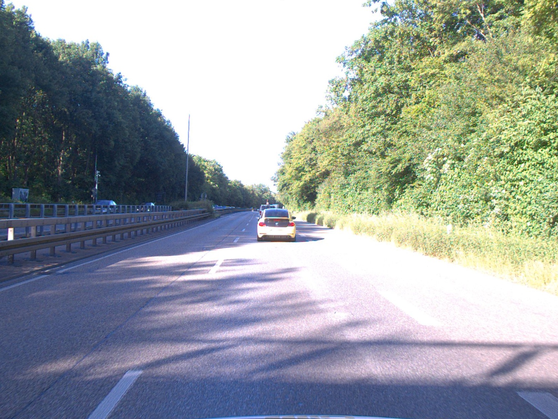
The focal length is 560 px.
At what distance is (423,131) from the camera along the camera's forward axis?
28908 mm

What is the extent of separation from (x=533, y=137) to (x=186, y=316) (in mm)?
13616

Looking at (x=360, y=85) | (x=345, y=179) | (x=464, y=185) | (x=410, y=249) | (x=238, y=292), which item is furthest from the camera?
(x=345, y=179)

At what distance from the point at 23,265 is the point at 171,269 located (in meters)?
3.49

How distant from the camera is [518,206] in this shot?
687 inches

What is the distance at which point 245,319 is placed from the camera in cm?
784

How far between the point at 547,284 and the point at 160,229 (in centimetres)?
2484

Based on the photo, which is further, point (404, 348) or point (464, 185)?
point (464, 185)

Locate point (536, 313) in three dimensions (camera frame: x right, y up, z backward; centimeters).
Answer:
(396, -152, -866)

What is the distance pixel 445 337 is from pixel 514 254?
24.3ft

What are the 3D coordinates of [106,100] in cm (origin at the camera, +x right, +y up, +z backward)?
(-2330, 1412, -7617)

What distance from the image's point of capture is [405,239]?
2270 centimetres

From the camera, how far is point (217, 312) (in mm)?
8321

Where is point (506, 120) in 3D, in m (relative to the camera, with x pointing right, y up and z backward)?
(8.03, 2.98, -19.86)

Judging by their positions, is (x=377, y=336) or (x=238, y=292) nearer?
(x=377, y=336)

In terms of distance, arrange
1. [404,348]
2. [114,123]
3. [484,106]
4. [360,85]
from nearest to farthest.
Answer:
[404,348] < [484,106] < [360,85] < [114,123]

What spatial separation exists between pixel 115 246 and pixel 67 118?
167 feet

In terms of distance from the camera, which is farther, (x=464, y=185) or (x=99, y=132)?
(x=99, y=132)

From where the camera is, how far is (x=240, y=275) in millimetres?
12899

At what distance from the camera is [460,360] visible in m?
5.91

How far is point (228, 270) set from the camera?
44.9ft

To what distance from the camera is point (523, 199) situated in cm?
1787

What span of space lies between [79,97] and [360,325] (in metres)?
66.2
